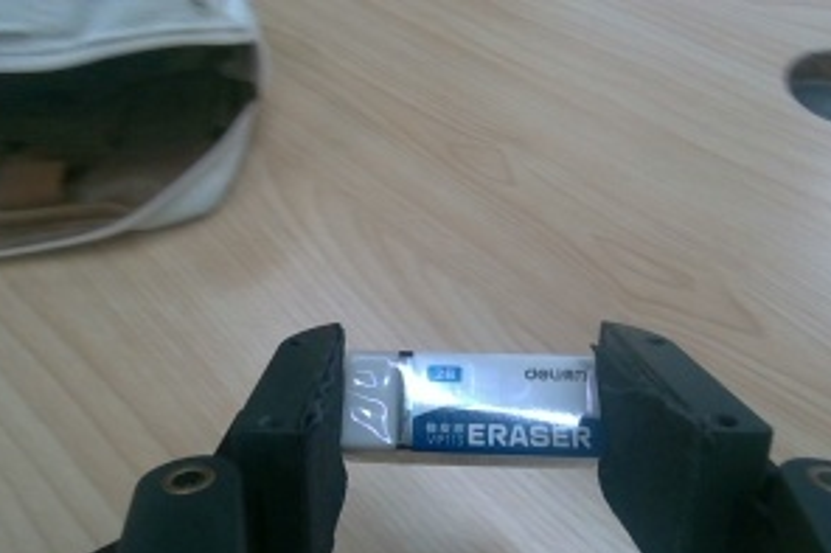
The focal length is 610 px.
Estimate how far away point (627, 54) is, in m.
0.266
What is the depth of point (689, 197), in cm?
22.3
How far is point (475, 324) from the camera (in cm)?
19.9
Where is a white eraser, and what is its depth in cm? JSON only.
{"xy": [475, 414], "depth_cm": 8.9}
